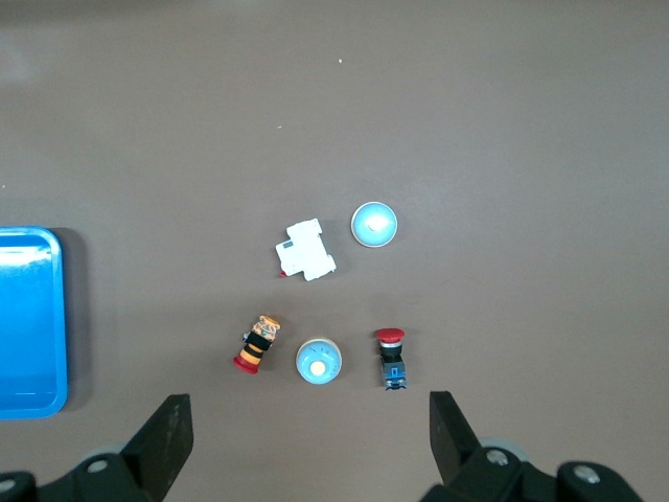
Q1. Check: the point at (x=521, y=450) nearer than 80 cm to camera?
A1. yes

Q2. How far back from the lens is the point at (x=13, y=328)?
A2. Depth: 57.5 cm.

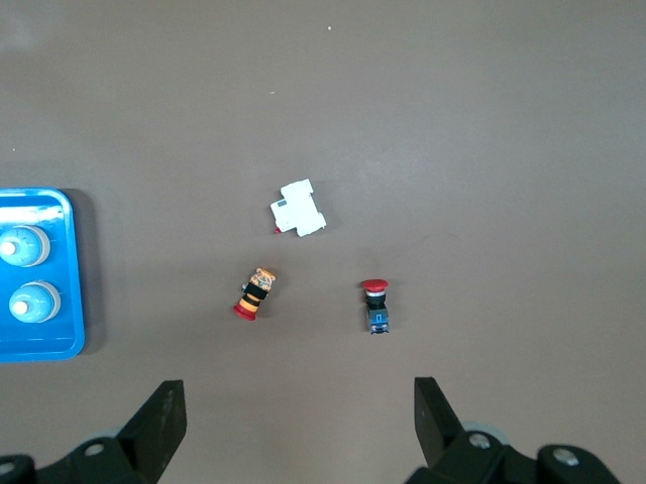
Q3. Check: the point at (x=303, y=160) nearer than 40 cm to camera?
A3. no

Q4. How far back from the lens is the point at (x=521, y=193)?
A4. Depth: 60.8 cm.

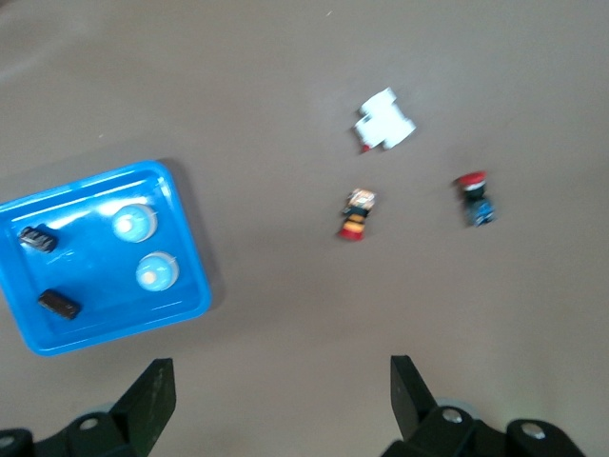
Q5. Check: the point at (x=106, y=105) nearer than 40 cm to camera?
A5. no

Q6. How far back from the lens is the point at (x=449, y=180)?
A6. Depth: 58.7 cm.

